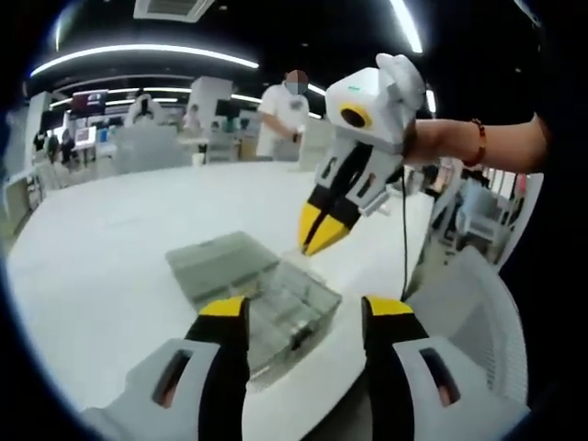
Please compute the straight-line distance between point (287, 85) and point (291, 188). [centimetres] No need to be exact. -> Estimated: 124 cm.
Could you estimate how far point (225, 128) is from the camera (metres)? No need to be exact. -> It's 3.51 m away.
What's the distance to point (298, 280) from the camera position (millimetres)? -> The camera is 286 mm from point (298, 280).
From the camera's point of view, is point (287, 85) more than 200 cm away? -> No
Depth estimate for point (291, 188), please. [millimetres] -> Its depth is about 866 mm.
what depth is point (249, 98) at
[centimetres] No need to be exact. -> Maybe 413 cm.
